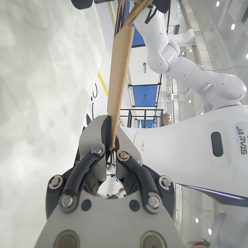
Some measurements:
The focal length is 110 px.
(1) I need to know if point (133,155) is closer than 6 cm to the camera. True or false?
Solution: False.
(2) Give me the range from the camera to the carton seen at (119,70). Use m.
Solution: Approx. 0.090 m.
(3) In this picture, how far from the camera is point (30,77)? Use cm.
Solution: Approx. 18.2 cm.
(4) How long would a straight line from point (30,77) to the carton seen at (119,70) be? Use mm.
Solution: Approx. 194 mm.
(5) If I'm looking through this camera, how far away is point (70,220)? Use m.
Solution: Approx. 0.047 m.
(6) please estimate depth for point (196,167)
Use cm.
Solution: Approx. 33.3 cm.
